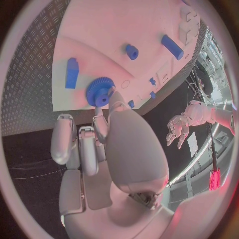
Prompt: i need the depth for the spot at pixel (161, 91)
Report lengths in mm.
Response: approx. 335mm

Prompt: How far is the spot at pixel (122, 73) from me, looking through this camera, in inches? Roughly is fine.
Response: approx. 5in

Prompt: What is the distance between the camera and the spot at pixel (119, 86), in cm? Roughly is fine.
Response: approx. 15cm

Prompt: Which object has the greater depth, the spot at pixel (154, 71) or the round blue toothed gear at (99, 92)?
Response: the spot at pixel (154, 71)

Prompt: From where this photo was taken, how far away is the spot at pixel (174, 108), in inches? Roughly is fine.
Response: approx. 28in

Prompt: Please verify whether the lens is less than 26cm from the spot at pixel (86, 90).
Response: yes

